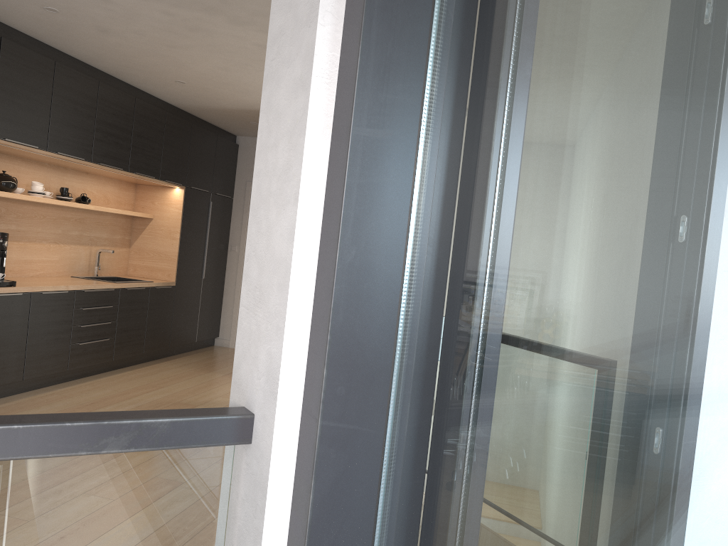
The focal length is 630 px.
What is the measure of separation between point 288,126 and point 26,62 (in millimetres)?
4428

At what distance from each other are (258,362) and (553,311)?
507 millimetres

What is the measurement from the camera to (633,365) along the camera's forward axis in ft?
2.11

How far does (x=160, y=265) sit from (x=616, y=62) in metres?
6.74

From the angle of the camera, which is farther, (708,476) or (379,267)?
(379,267)

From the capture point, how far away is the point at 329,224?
96 centimetres

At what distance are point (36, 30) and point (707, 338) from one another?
5014 millimetres

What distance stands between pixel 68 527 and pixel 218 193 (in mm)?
6987

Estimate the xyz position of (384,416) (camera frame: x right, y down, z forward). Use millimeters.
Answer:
(32, 227, 998)

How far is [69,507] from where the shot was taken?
0.92m

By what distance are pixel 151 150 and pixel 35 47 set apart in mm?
1621

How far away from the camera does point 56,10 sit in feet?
13.1

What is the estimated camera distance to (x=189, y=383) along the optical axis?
5.88 metres

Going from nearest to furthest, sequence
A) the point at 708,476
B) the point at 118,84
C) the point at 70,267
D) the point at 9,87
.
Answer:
the point at 708,476 < the point at 9,87 < the point at 118,84 < the point at 70,267

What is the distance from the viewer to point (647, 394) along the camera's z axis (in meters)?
0.63

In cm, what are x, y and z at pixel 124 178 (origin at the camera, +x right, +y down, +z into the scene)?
(-242, -96, 635)

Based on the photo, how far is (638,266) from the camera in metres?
0.65

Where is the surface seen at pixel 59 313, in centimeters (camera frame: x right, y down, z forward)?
(-251, 34, 519)

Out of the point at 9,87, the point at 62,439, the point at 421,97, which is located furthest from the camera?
the point at 9,87

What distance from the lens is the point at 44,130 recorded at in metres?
4.80

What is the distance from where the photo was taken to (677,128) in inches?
24.5

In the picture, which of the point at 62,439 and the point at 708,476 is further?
the point at 62,439

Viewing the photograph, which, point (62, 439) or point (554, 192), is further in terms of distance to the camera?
point (62, 439)
